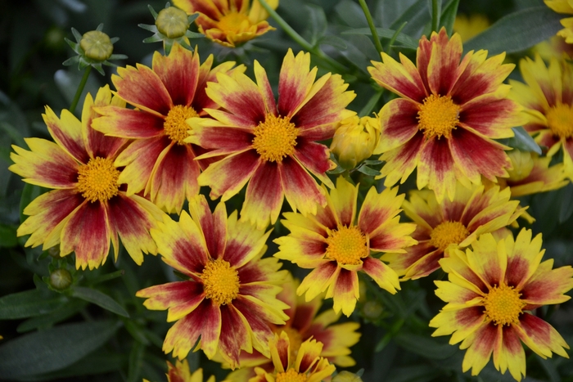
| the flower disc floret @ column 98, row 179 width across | 1.3 centimeters |
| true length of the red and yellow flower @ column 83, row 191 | 4.9 centimeters |
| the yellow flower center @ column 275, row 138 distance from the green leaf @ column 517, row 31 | 9.9 centimeters |
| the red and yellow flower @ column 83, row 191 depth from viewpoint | 29.1 centimeters |
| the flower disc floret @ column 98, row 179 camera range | 29.0 centimeters |
